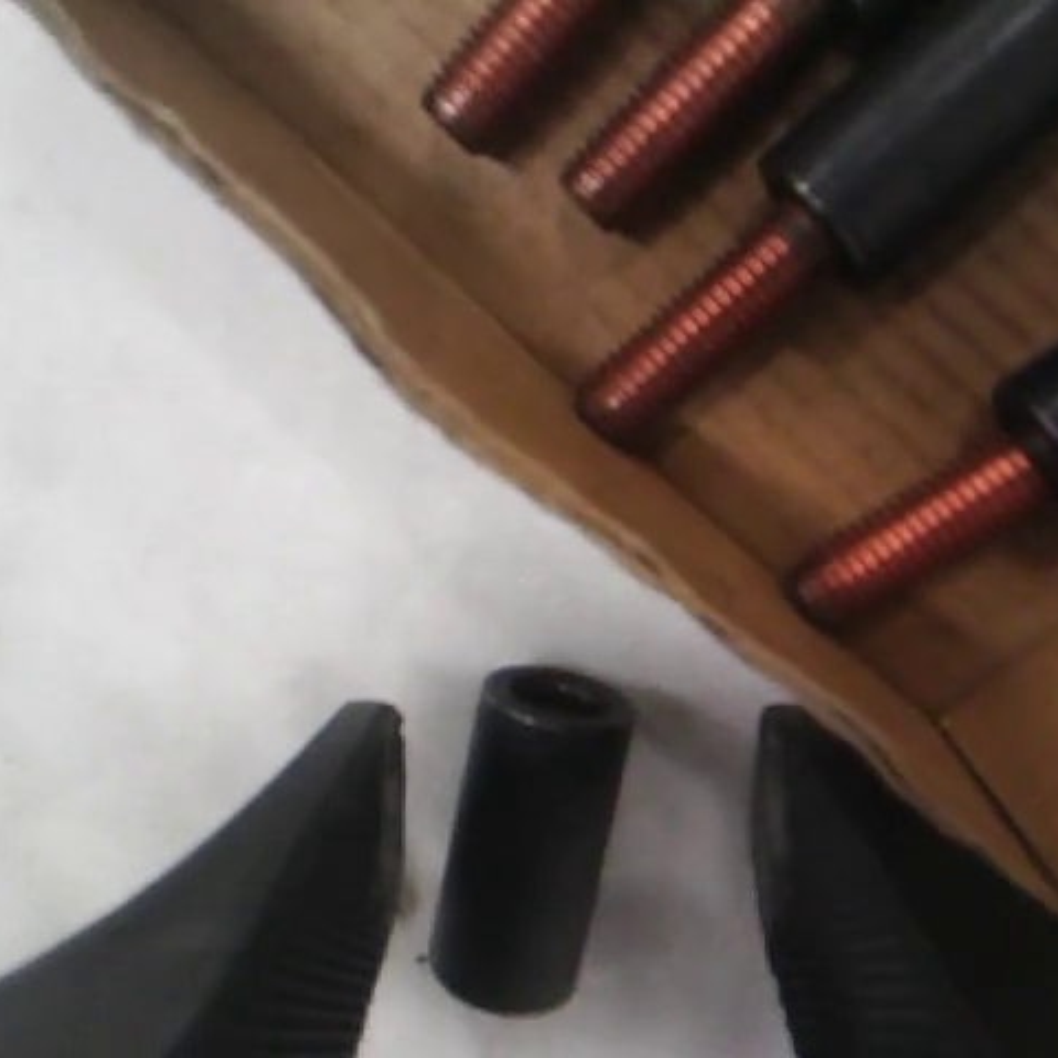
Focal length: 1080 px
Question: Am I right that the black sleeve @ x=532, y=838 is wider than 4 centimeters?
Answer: No

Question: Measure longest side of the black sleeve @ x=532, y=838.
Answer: 3.9 centimeters

